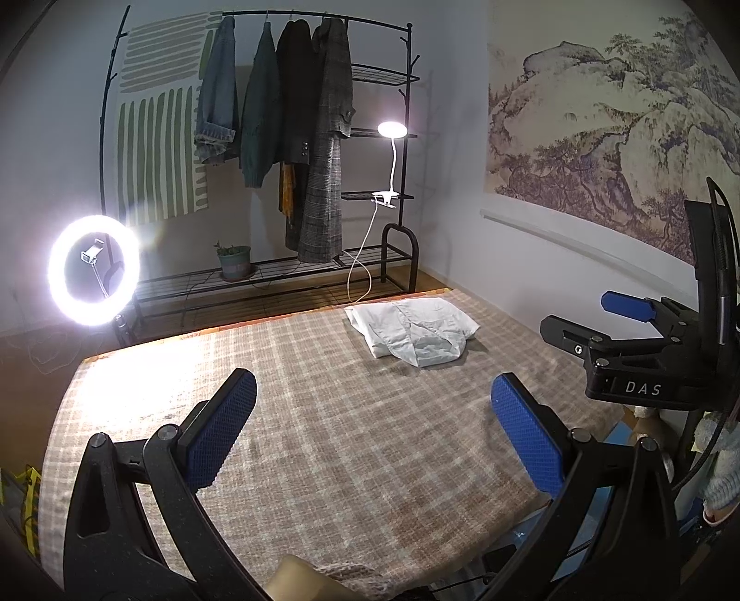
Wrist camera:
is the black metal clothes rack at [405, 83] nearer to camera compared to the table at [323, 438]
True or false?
False.
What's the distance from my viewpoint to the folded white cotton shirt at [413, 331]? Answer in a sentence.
The distance between the lens and the folded white cotton shirt at [413, 331] is 62 cm.
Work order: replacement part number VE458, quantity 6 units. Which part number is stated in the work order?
The part number stated is VE458.
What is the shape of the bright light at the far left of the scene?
A circular ring
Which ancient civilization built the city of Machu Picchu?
The Inca civilization
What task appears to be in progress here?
Handling or folding a garment
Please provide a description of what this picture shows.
Black gripper jaws with blue pads extend over a surface covered in plaid cloth with a white fabric item on it, while clothes hang on a metal rack behind and a landscape painting hangs on the wall.
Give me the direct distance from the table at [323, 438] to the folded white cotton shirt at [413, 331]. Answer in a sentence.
The table at [323, 438] and the folded white cotton shirt at [413, 331] are 32 cm apart.
